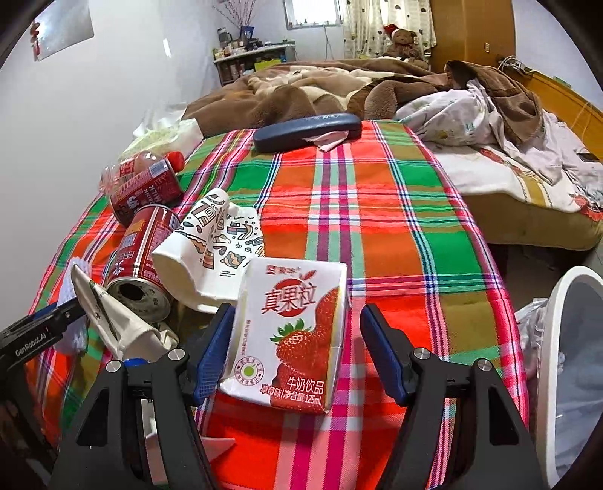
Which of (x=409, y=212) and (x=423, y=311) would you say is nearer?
(x=423, y=311)

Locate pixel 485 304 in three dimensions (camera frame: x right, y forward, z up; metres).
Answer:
(0.129, 0.114, -0.037)

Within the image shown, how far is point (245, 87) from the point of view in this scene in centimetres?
72.9

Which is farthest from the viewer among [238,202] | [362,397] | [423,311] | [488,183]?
[488,183]

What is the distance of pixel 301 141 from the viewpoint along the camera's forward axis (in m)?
0.266

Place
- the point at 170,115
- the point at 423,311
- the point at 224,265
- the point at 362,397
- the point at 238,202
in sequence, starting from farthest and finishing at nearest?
1. the point at 170,115
2. the point at 238,202
3. the point at 224,265
4. the point at 423,311
5. the point at 362,397

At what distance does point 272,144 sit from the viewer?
26.6cm

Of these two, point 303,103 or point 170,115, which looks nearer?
point 170,115

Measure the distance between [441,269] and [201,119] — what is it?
51.1 cm

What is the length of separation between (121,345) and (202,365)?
0.070 m

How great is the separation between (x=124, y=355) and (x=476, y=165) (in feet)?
2.165

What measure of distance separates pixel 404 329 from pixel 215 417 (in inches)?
4.73

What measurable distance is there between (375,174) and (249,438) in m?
0.244

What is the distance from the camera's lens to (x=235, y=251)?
0.159 metres

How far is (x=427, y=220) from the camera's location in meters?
0.170

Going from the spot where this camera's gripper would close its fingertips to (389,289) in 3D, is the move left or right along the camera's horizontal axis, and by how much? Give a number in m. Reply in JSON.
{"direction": "right", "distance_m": 0.059}

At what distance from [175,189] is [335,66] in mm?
1339

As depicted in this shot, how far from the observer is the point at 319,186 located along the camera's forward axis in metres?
0.217

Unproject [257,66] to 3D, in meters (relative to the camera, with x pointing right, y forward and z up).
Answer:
(-0.356, 1.655, 1.725)

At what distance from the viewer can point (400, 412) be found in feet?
0.295

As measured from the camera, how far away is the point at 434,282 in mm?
134

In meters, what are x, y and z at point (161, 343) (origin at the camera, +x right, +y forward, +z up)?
(-0.076, 0.108, -0.053)

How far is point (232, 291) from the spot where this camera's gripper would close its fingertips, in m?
0.044

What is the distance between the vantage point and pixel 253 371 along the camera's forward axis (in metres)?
0.087

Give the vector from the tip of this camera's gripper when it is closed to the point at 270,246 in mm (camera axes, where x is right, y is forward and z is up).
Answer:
(-20, 45, 39)

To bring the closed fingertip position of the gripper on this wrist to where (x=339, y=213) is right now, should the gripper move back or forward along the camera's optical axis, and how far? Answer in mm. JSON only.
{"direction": "forward", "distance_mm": 59}

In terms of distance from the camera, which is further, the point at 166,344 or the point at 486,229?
the point at 486,229
